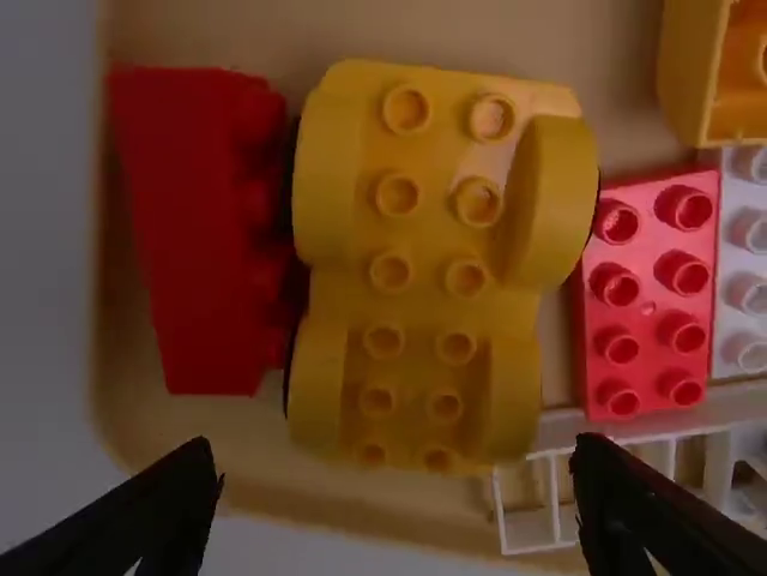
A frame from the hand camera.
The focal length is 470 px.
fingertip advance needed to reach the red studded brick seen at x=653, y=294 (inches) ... 1.3
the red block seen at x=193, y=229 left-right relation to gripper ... left
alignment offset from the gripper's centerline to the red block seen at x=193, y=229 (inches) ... left: 1.5, up: 1.8
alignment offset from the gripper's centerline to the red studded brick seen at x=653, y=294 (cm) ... right: 6.3, up: 2.2
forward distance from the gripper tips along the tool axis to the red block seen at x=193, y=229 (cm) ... 1.4
